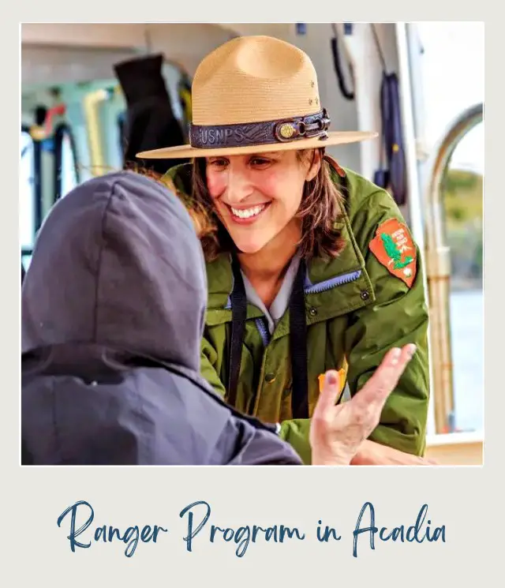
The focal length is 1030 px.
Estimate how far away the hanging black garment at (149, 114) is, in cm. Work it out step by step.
Opposite edges: (147, 55), (161, 174)
True size: about 35.7 cm
Size in the image = sqrt((161 - 147)^2 + (174 - 55)^2) = 120 px
Distance from the camera = focal length * true size / size in the image = 1030 * 35.7 / 120 = 306.4 cm
